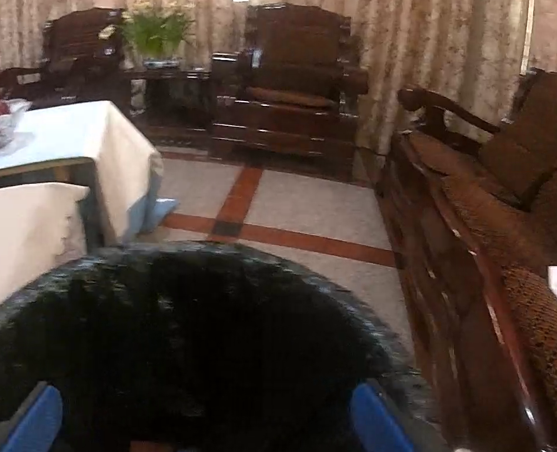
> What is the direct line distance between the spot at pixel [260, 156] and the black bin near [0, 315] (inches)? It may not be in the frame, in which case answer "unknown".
76.7in
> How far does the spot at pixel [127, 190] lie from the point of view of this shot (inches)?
39.8in
